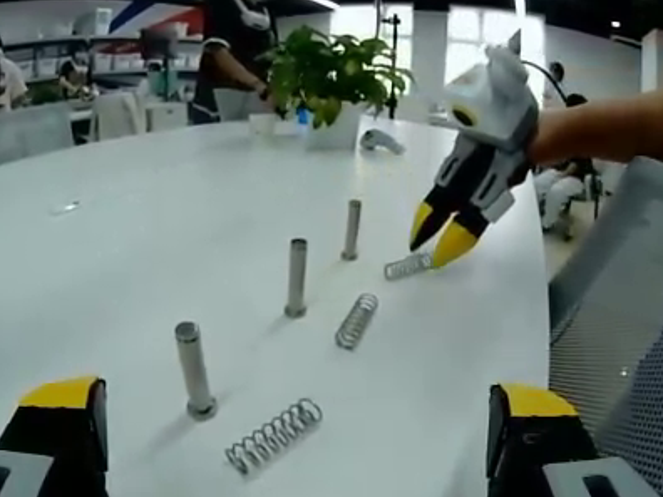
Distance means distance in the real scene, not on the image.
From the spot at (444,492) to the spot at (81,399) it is sixteen centimetres.
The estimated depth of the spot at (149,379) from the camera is eighteen centimetres.
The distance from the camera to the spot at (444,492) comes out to fourteen centimetres.
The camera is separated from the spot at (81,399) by seven centimetres.
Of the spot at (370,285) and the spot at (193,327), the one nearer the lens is the spot at (193,327).
